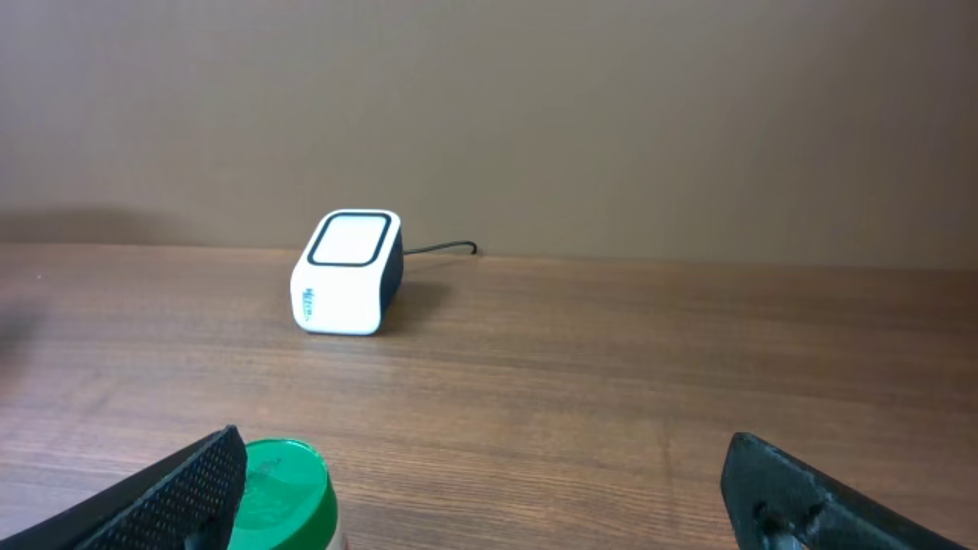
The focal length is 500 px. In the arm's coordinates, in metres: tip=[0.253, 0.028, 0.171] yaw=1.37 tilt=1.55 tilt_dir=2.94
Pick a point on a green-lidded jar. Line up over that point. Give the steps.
Green-lidded jar: at (286, 520)
Where the gripper would land: below the picture
Offset right in the picture ≈ -0.084 m
Offset up in the picture ≈ 0.068 m
Picture right, in the arm's axes = (cos(yaw), sin(yaw)) = (cos(1.37), sin(1.37)) = (0.199, 0.980)
Picture up, in the arm's axes = (-sin(yaw), cos(yaw)) = (-0.980, 0.199)
Move = offset right · picture right + offset up · picture up = -0.084 · (0.199, 0.980) + 0.068 · (-0.980, 0.199) = (-0.083, -0.069) m
Target = tip + move = (0.253, 0.028) + (-0.083, -0.069) = (0.170, -0.041) m
Length of the move = √((-0.083)² + (-0.069)²) = 0.108 m
Lined up before moving (within 0.02 m)? 0.108 ≥ 0.02, so no
